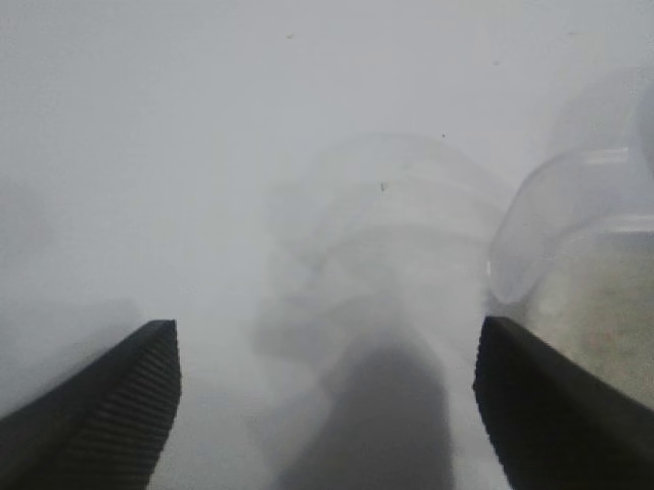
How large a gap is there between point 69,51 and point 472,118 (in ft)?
0.568

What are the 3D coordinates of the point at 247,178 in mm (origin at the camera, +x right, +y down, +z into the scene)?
(-30, -18, 184)

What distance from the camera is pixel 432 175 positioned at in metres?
0.190

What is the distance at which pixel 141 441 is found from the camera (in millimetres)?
100

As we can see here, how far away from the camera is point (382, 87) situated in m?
0.222

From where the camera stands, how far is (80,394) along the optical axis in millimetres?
85

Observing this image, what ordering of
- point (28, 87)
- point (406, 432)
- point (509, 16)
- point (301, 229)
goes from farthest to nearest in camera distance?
point (509, 16) → point (28, 87) → point (301, 229) → point (406, 432)

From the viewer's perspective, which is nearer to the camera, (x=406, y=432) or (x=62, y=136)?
(x=406, y=432)

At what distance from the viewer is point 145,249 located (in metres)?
0.166

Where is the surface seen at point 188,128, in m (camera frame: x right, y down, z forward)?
(-0.055, -0.038, 0.199)

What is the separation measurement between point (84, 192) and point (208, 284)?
2.29 inches

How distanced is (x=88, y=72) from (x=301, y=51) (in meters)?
0.090

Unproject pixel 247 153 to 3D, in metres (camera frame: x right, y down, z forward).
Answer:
(-0.031, -0.027, 0.191)

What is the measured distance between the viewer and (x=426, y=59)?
23.9cm

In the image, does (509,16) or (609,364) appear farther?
(509,16)

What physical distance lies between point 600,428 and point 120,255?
5.51 inches

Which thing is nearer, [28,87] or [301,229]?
[301,229]

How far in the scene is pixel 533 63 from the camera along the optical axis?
24.5 centimetres

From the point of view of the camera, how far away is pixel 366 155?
0.634ft

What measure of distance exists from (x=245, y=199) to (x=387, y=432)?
8.7cm

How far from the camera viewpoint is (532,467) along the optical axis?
9.5 cm

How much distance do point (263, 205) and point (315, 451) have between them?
0.080m

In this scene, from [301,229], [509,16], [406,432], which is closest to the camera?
[406,432]
